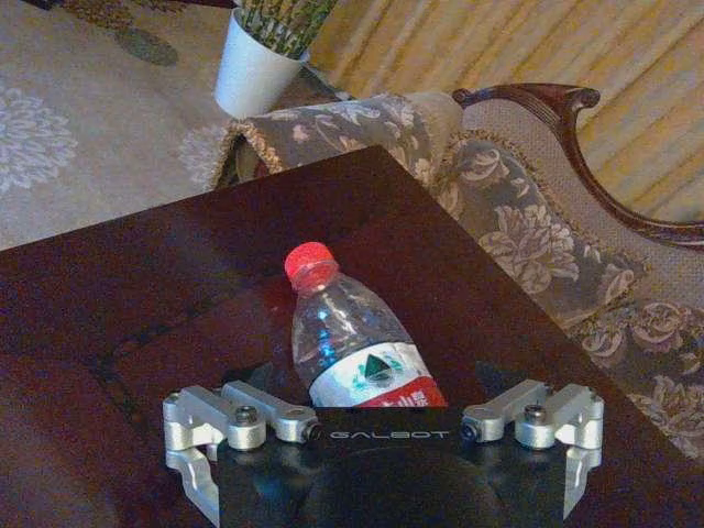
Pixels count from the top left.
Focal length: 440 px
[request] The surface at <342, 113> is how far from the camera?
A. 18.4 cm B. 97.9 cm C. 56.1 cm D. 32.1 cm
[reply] B
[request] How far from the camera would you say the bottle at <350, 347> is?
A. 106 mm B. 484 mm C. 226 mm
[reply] C
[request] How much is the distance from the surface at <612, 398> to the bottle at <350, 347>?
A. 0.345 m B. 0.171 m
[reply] A
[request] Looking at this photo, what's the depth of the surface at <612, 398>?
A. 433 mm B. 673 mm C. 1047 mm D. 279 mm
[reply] A
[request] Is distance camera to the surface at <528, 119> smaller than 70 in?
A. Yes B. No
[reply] A
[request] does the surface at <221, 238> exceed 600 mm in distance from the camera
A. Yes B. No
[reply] B
